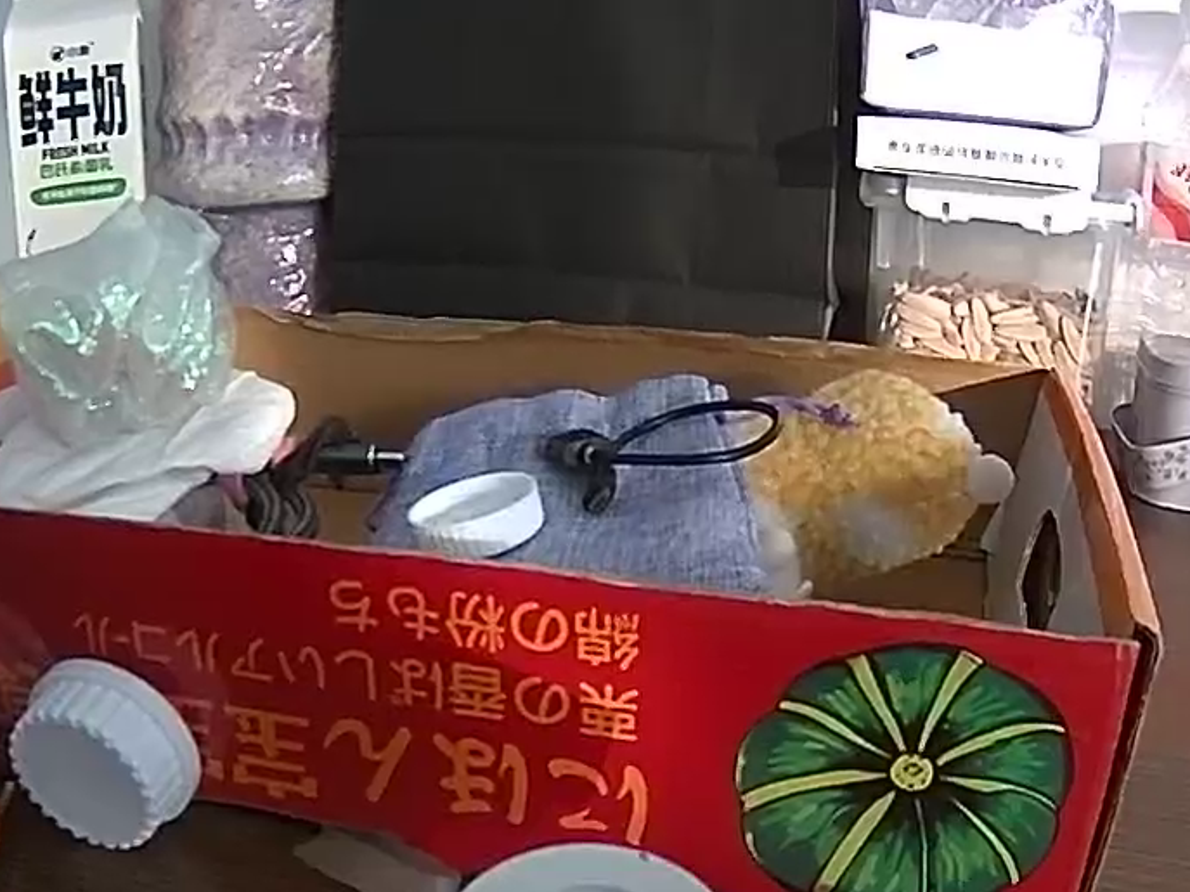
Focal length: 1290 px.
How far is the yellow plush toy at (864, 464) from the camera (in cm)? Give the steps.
Real size ≈ 5.3 cm
Edges: (828, 385), (908, 562)
Size in the image = √((908 - 828)² + (562 - 385)²) = 194 px
Depth = focal length · real size / size in the image = 1290 · 5.3 / 194 = 35.2 cm
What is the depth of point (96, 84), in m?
0.59
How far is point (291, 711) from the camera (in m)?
0.25
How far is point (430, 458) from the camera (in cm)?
35.2
